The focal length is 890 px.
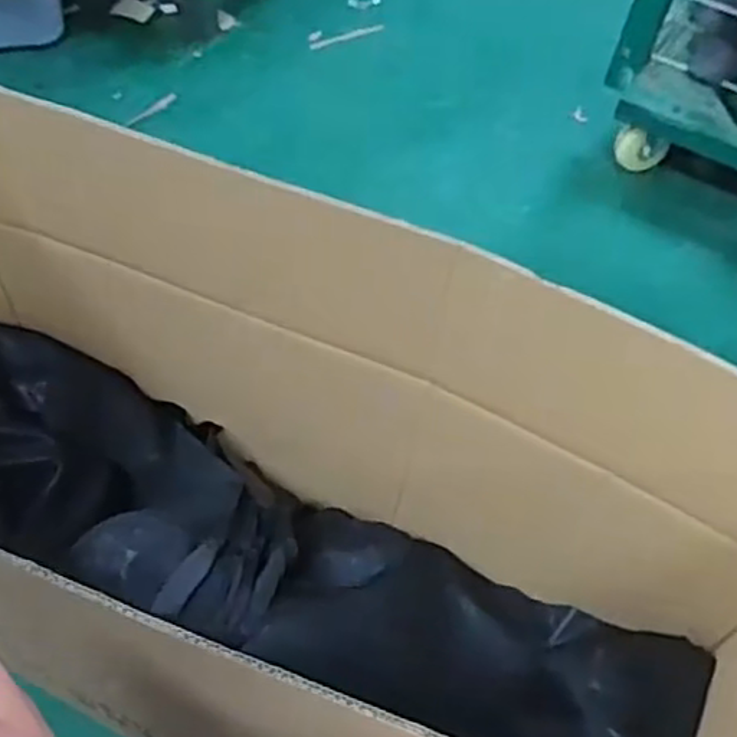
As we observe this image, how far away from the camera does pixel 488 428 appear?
2.654ft

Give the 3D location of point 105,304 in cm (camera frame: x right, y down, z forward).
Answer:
(-26.6, -5.9, 90.2)

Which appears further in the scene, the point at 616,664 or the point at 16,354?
the point at 16,354

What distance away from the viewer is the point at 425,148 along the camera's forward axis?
1.514 m

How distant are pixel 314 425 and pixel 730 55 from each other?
0.994 metres

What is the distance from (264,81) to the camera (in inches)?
63.10

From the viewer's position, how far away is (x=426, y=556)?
85.8 cm

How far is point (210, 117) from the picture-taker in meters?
1.503

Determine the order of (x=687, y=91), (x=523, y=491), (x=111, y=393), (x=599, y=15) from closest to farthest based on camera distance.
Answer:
(x=523, y=491)
(x=111, y=393)
(x=687, y=91)
(x=599, y=15)

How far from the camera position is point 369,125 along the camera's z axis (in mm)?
1557

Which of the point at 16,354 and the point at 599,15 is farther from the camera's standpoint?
the point at 599,15

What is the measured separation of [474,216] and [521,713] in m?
0.826

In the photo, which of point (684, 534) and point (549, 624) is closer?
point (684, 534)

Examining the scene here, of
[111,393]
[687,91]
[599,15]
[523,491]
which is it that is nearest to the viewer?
[523,491]

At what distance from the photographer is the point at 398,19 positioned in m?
1.772

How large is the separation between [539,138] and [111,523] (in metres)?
1.067

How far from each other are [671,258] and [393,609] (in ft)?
2.902

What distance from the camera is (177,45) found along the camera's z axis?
1.691 m

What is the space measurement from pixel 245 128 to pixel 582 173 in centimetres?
55.2

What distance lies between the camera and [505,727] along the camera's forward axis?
2.657 feet

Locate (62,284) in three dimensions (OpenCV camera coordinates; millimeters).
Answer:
(-309, -80, 902)

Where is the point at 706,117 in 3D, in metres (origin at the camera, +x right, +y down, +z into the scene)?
(0.495, -0.357, 1.438)

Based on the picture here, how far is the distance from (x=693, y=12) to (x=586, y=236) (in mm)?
399
